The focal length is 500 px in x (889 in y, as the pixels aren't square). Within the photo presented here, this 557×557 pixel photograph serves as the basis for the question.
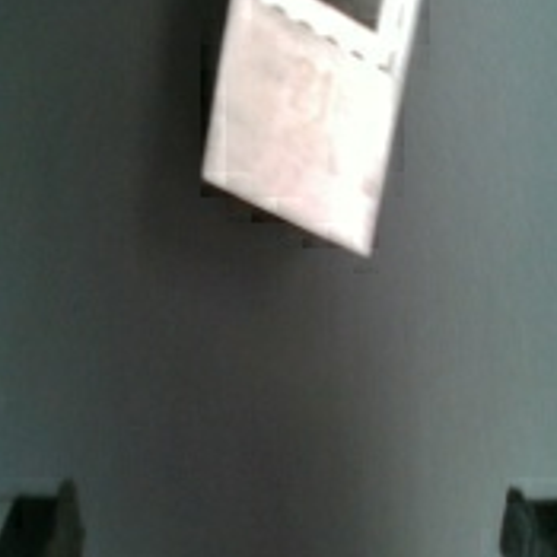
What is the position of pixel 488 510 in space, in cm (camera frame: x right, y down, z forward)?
(5.3, 3.3, 13.0)

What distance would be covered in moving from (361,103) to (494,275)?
5.8 cm

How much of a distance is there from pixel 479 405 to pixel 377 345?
0.028 meters

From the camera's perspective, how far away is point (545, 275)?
127 mm

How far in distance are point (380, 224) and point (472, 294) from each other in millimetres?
25

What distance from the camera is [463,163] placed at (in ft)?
0.399

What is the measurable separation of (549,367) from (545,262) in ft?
0.050

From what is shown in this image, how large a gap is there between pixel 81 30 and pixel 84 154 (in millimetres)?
15

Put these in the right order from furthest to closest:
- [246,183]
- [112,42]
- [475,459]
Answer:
[475,459]
[112,42]
[246,183]

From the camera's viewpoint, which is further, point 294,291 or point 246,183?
point 294,291

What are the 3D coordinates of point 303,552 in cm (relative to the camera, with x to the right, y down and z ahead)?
(0.6, 3.8, 12.4)

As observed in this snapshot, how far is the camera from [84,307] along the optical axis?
0.112m

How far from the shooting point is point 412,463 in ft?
0.415

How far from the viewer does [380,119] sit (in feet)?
0.280

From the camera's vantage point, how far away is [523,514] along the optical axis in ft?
0.263

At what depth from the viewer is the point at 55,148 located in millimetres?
108

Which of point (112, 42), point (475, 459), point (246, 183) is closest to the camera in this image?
point (246, 183)

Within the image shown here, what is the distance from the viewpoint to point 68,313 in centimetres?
11.1

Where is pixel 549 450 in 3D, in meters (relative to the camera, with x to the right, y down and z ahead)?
(0.069, 0.025, 0.132)

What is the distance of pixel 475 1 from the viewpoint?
118 mm

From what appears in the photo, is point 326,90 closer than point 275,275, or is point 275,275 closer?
point 326,90

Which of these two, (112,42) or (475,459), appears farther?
(475,459)

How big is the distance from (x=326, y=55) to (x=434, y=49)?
4.6 centimetres
